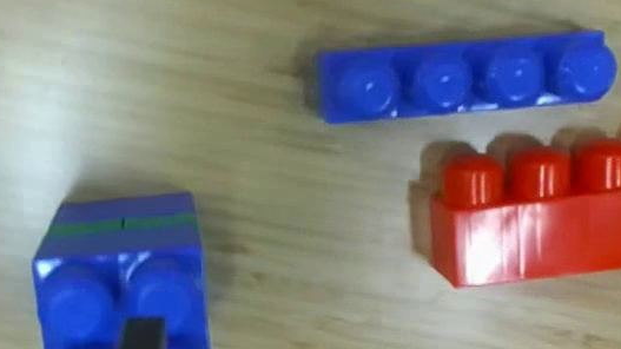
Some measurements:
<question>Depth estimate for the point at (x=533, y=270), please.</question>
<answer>0.409 metres</answer>
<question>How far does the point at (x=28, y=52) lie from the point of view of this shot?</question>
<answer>0.383 metres</answer>
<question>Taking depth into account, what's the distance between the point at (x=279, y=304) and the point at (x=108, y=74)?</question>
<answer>0.139 metres</answer>
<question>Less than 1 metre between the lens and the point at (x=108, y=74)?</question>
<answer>Yes</answer>
